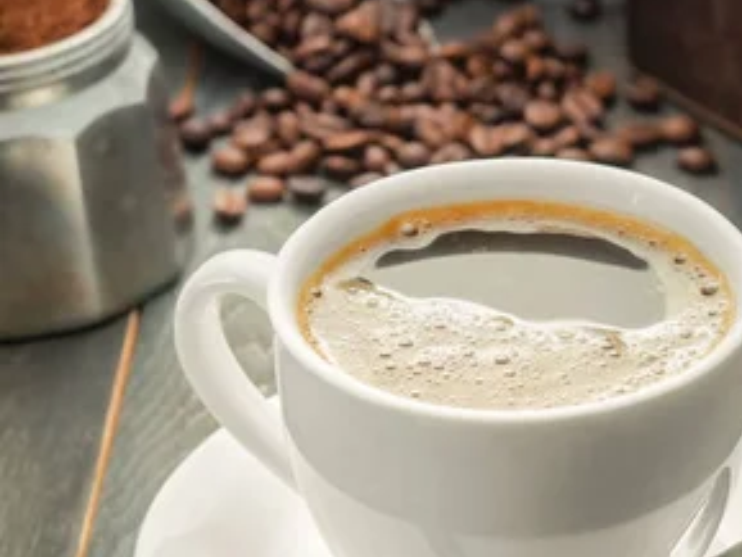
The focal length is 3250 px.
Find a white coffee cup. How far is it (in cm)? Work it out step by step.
Pixel: (489, 473)
Opposite edges: (175, 340), (720, 499)
Apparent size = √((720 - 175)² + (499 - 340)²) = 568 px
Real size ≈ 10.5 cm
Depth = focal length × real size / apparent size = 3250 × 10.5 / 568 = 60.1 cm
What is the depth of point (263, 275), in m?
0.627
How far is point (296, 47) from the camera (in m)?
0.906
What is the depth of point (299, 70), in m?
0.896
